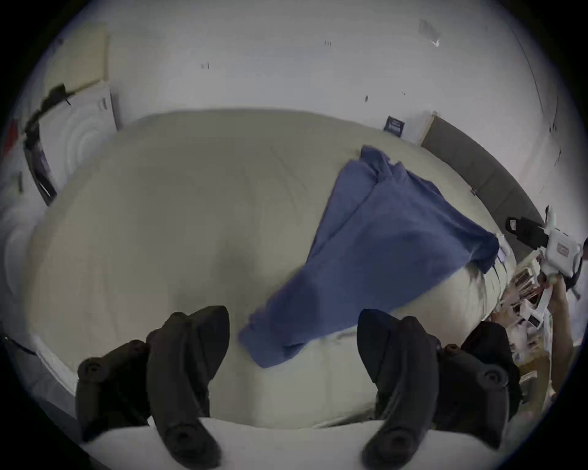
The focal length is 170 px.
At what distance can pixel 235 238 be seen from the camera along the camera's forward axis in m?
0.214

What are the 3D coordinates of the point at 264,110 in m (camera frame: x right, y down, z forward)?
(-0.145, -0.613, 0.700)

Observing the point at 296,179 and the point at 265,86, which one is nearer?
the point at 296,179

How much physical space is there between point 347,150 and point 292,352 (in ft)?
1.693

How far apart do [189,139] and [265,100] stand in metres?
0.630

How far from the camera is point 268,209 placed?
25.6 centimetres

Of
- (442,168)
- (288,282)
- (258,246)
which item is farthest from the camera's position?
(442,168)

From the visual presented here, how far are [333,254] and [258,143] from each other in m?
0.347

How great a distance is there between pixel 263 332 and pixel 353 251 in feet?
0.480

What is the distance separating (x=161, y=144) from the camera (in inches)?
14.36

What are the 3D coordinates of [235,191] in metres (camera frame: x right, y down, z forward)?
(-0.097, -0.073, 0.270)

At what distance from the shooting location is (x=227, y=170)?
30.3cm

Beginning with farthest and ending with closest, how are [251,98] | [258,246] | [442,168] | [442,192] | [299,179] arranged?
1. [251,98]
2. [442,168]
3. [442,192]
4. [299,179]
5. [258,246]

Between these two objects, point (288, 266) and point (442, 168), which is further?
point (442, 168)

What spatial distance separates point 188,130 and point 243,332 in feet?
1.989

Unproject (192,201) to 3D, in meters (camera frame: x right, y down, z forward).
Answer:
(-0.162, -0.055, 0.242)

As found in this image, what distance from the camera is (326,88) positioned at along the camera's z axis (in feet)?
2.477

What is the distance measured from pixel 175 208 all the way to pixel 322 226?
0.228 meters

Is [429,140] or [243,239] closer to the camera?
[243,239]

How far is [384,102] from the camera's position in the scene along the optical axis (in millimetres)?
824

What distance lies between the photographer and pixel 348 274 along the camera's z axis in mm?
213

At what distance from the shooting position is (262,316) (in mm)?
162

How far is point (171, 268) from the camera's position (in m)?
0.173
